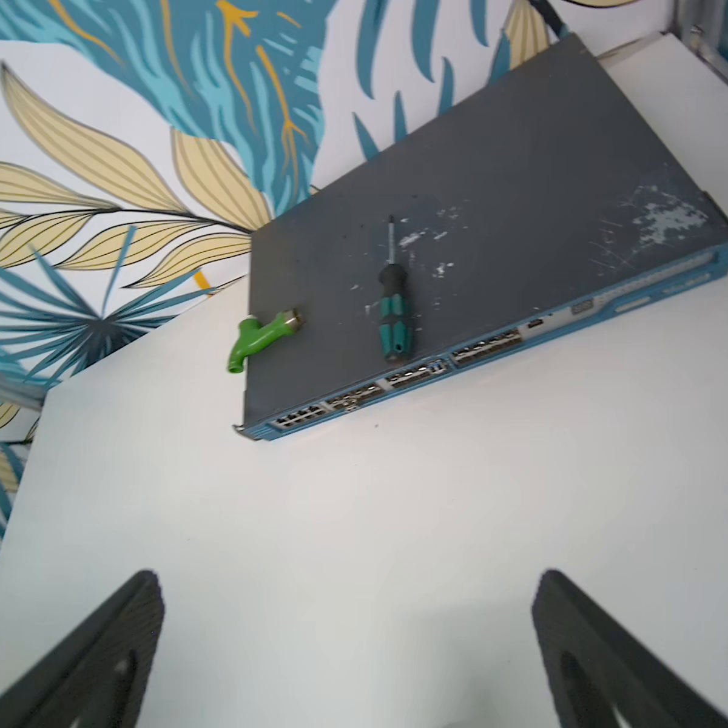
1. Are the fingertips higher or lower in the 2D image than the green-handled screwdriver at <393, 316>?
The fingertips are lower in the 2D image.
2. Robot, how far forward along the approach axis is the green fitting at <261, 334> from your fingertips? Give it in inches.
Approx. 14.3 inches.
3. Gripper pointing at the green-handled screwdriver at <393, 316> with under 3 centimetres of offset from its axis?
nope
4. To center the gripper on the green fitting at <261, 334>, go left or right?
Pretty sure it's left.
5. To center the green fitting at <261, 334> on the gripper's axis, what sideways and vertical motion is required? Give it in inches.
It's 3.9 inches left and 3.8 inches down in the gripper's frame.
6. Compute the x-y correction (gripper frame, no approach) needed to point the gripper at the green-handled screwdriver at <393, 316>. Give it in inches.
Move 1.6 inches right and 1.7 inches down.
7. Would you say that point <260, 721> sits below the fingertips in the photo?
Yep.
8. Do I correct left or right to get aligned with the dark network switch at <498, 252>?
For the dark network switch at <498, 252>, it's right.
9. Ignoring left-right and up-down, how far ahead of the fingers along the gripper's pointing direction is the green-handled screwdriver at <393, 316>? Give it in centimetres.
Close to 27.9 centimetres.
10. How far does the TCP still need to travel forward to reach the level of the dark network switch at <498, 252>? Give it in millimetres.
That'd be 308 millimetres.
